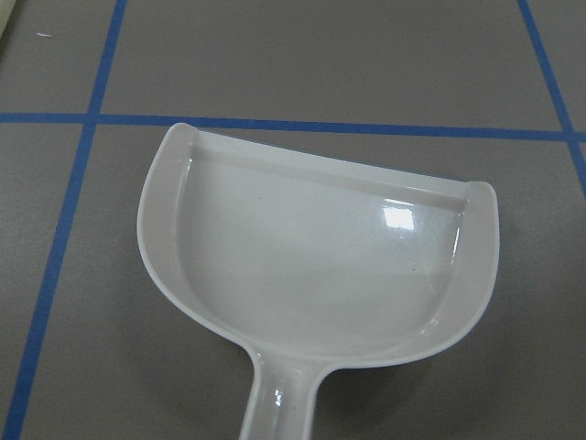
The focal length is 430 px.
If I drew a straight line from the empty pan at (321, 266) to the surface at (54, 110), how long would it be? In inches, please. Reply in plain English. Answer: The straight-line distance between the empty pan at (321, 266) and the surface at (54, 110) is 9.8 in.
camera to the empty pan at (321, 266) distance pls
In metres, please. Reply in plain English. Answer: From the viewpoint of this photo, the empty pan at (321, 266) is 0.286 m away.
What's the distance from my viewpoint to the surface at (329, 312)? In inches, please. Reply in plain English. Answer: The surface at (329, 312) appears at a camera distance of 10.7 in.
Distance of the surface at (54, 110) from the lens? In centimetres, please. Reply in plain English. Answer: Relative to the camera, the surface at (54, 110) sits at a depth of 34.2 cm.
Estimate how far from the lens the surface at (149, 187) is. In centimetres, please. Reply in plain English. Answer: The surface at (149, 187) lies at roughly 28.2 cm from the camera.
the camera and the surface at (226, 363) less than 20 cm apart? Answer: No.
